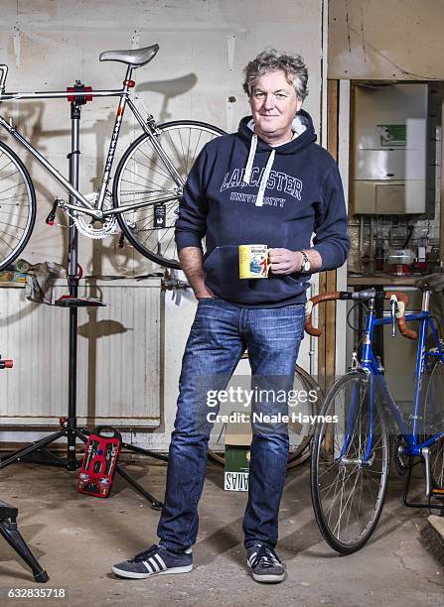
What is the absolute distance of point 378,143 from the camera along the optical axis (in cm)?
570

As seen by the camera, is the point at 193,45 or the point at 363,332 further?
the point at 193,45

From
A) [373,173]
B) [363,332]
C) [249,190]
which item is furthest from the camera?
[373,173]

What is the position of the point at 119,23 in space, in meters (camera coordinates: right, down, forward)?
(-0.50, -1.38, 4.19)

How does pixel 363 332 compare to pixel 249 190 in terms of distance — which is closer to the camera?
pixel 249 190

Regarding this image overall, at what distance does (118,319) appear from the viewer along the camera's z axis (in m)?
4.19

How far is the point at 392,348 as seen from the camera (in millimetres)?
5594

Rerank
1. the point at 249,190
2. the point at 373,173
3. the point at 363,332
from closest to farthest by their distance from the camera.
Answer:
the point at 249,190 → the point at 363,332 → the point at 373,173

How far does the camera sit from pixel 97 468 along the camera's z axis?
3.58 m

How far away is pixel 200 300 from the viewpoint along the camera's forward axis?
2635 millimetres

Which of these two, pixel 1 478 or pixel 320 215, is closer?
pixel 320 215

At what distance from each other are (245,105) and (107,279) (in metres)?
1.09

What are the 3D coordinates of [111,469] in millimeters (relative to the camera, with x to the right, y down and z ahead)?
(-457, 690, 3543)

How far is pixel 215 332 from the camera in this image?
2.57 m

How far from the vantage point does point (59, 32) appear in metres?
4.19

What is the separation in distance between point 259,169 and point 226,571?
125 cm

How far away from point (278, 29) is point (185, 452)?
2451 mm

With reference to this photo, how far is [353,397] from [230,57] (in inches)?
79.4

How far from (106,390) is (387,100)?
282 cm

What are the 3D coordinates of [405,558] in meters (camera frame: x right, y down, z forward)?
(0.61, 0.85, 2.84)

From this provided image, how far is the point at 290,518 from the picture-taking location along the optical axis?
10.9ft

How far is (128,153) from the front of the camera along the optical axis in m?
3.91

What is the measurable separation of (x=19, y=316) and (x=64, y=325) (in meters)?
0.22
